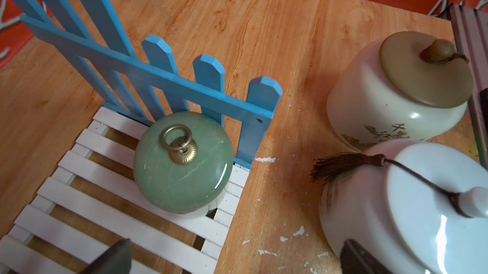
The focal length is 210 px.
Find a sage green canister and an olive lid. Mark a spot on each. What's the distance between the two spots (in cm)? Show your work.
Sage green canister: at (182, 163), depth ≈ 16.1 cm
Olive lid: at (401, 84), depth ≈ 21.7 cm
Difference across the image ≈ 22.1 cm
Depth difference = 21.7 − 16.1 = 5.6 cm
Straight-line distance = √(difference across the image² + depth difference²) = √(22.1² + 5.6²) = 22.8 cm
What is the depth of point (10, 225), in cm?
23.5
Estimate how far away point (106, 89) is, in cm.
25.1
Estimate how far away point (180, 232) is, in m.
0.238
